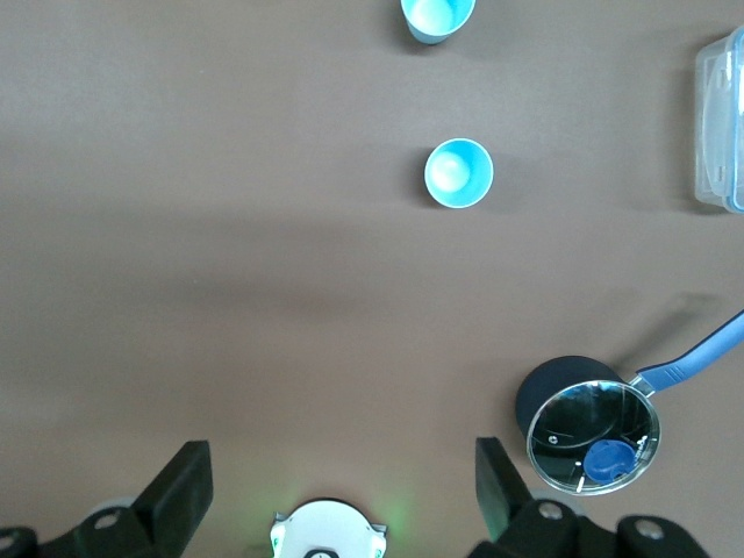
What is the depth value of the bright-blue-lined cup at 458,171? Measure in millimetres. I'd say 576 mm.
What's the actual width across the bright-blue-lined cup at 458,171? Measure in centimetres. It measures about 8.5 cm.
